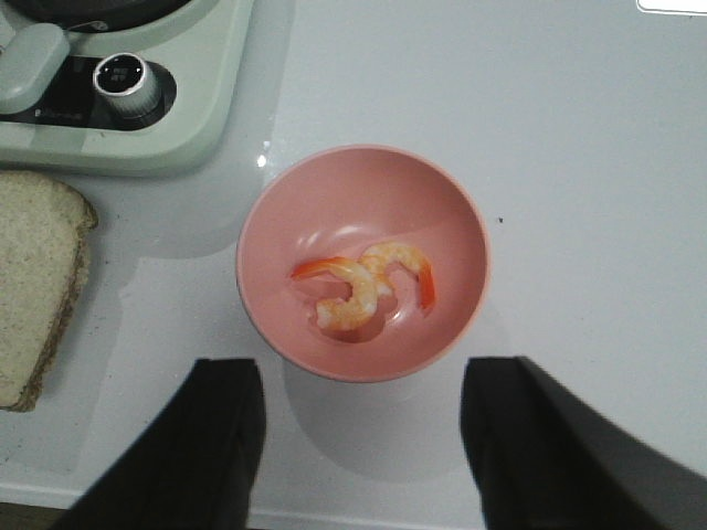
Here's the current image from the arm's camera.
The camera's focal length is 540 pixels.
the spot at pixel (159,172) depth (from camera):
13.7 inches
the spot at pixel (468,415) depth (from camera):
4.2 inches
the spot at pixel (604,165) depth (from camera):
14.6 inches
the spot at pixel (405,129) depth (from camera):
15.3 inches
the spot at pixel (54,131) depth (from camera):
12.9 inches
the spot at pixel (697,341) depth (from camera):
12.8 inches
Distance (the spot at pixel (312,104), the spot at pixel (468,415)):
12.9 inches
